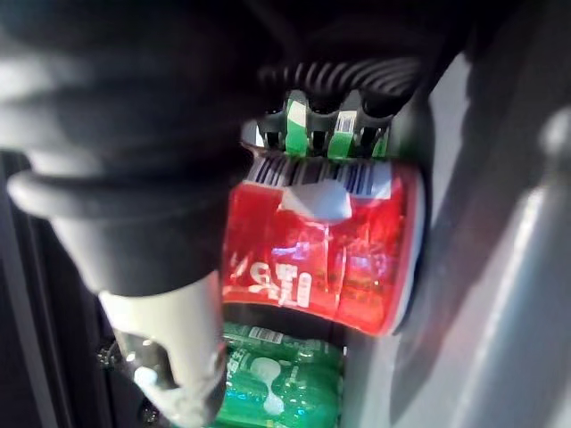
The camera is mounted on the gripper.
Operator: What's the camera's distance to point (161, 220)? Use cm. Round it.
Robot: It's roughly 6 centimeters from the lens.
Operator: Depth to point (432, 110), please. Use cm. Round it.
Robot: Looks like 9 centimeters.
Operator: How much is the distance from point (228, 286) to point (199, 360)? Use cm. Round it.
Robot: About 3 centimeters.
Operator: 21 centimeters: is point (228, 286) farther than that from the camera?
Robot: No.
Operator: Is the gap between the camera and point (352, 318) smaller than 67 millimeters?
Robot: No.
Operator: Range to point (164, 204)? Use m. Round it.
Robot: Roughly 0.05 meters.
